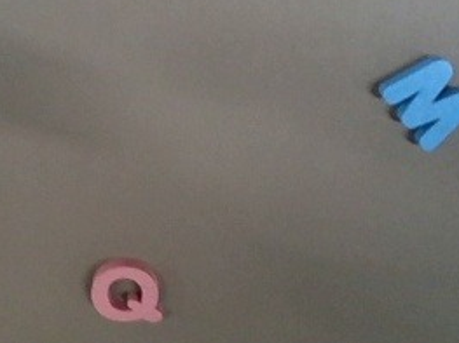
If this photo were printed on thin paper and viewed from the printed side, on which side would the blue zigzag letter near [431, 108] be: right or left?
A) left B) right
B
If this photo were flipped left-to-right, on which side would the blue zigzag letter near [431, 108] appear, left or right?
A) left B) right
A
